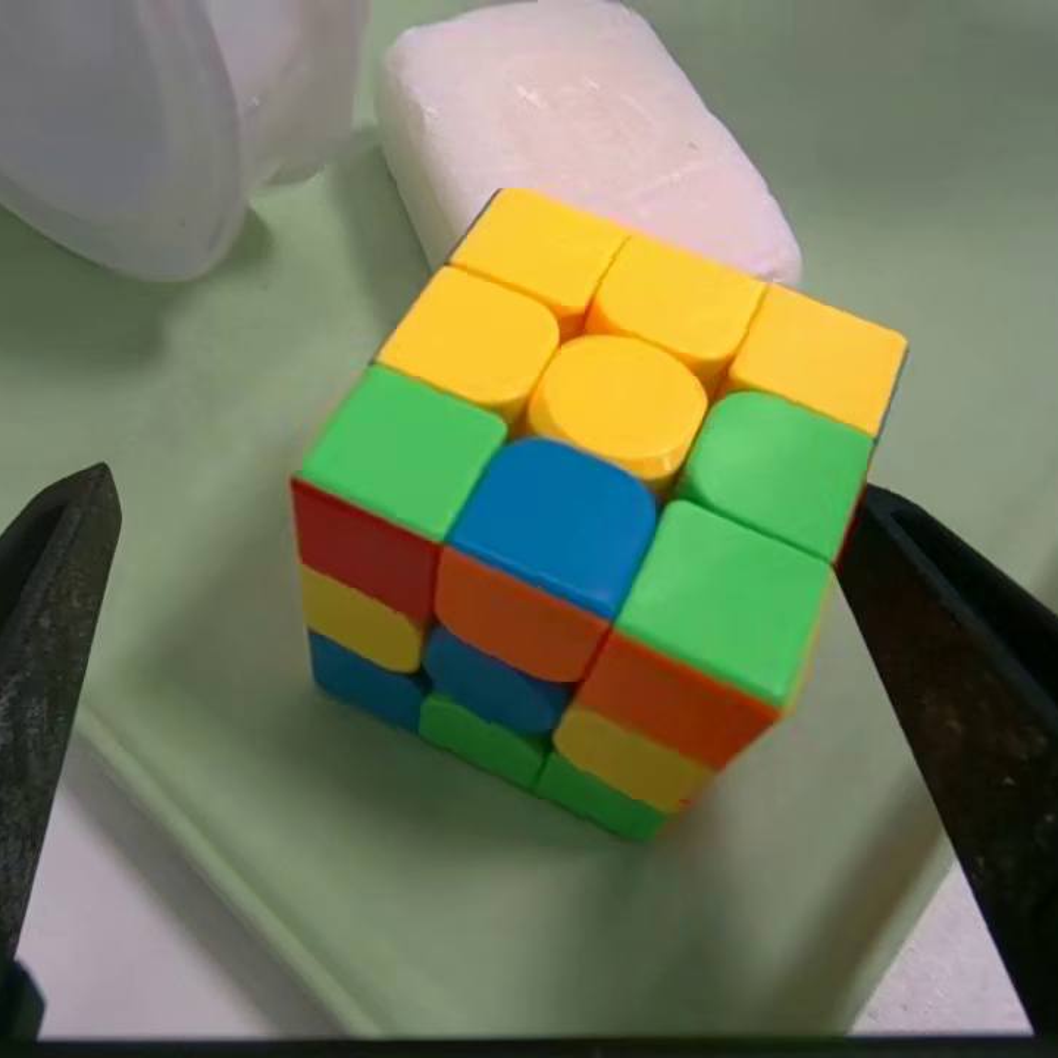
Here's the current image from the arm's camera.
Suppose the puzzle cube at pixel (582, 475) were placed in the white soap block at pixel (537, 97)'s spot. Would it appear larger in the camera image than it does now?
A) yes
B) no

B

If the only one of the puzzle cube at pixel (582, 475) and the white soap block at pixel (537, 97) left unmoved is the one nearest the lens, is the puzzle cube at pixel (582, 475) left unmoved?
A) no
B) yes

B

